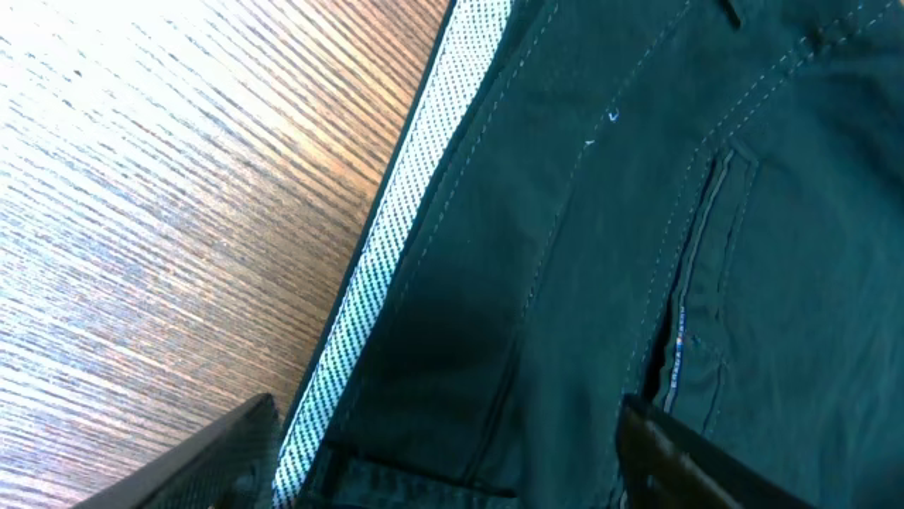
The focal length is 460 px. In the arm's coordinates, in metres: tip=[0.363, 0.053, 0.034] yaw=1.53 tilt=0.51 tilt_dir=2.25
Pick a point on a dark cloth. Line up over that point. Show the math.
Dark cloth: at (664, 204)
Spot straight below the gripper: (388, 348)
Gap right in the picture ≈ 0.108 m
Gap up in the picture ≈ 0.043 m
Picture right, in the arm's axes = (cos(yaw), sin(yaw)) = (cos(1.53), sin(1.53)) = (0.041, 0.999)
Picture up, in the arm's axes = (-sin(yaw), cos(yaw)) = (-0.999, 0.041)
Move = gap right * picture right + gap up * picture up = 0.108 * (0.041, 0.999) + 0.043 * (-0.999, 0.041) = (-0.039, 0.110) m
Target = tip + move = (0.363, 0.053) + (-0.039, 0.110) = (0.324, 0.163) m
Length of the move = sqrt((-0.039)^2 + 0.110^2) = 0.117 m
Lined up before the move (within 0.02 m)? 0.117 >= 0.02, so no
